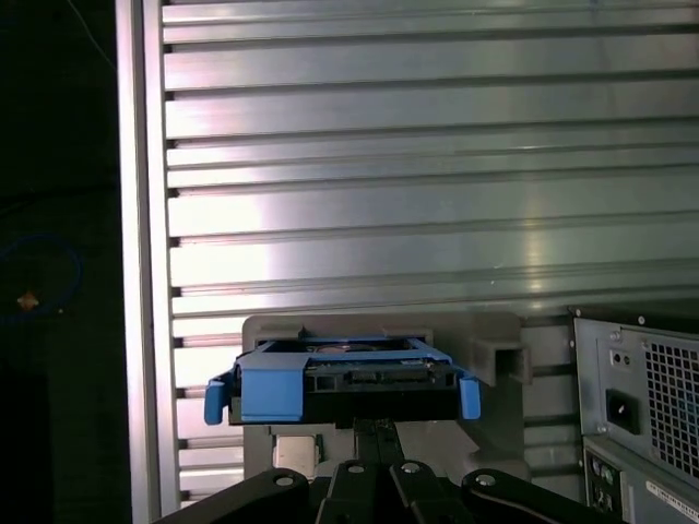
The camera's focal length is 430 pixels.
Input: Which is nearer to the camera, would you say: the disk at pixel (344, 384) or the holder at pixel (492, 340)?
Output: The disk
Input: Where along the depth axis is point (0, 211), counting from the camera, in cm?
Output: About 114.0 cm
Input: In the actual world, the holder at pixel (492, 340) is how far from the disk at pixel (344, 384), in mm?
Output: About 169 mm
